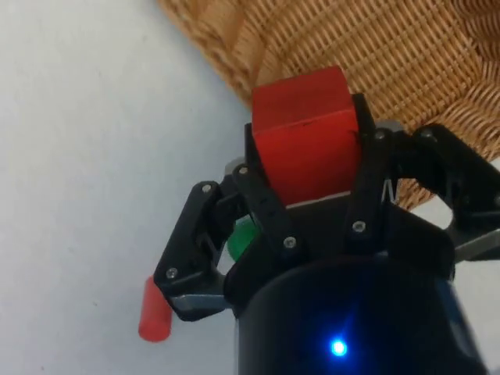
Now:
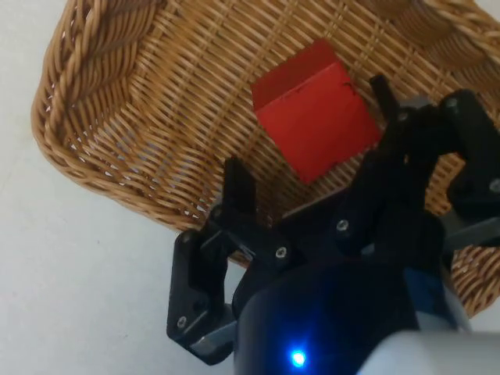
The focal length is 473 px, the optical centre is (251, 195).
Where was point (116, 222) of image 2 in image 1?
[124, 59]
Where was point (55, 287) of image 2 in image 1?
[38, 114]
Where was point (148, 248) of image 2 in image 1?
[146, 96]
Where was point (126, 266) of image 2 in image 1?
[118, 110]
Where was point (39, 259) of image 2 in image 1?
[33, 79]
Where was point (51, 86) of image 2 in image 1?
out of view
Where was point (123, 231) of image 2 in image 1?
[128, 71]
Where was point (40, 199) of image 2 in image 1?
[58, 13]
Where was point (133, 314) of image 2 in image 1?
[108, 164]
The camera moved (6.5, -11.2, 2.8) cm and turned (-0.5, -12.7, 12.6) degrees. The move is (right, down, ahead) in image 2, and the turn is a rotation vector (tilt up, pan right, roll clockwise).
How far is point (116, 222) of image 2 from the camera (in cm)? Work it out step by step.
In image 1: (124, 59)
Lens distortion: small
Without the rotation = (124, 59) rotated by (0.5, 12.7, -12.6) degrees = (205, 79)
Disparity in y = 79 - 222 = -143 px
Pixels from centre = 79 - 195 = -116 px
Depth = (focal length * move down - pixels from centre * move ahead) / disparity = (473 * (-11.2) - (-116) * 2.8) / (-143) = (-5297.6 - (-324.8)) / (-143) = -4972.8 / (-143) = 34.8 cm
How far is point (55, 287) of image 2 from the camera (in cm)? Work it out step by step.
In image 1: (38, 114)
Lens distortion: small
Without the rotation = (38, 114) rotated by (0.5, 12.7, -12.6) degrees = (142, 150)
Disparity in y = 150 - 287 = -137 px
Pixels from centre = 150 - 195 = -45 px
Depth = (focal length * move down - pixels from centre * move ahead) / disparity = (473 * (-11.2) - (-45) * 2.8) / (-137) = (-5297.6 - (-126)) / (-137) = -5171.6 / (-137) = 37.7 cm
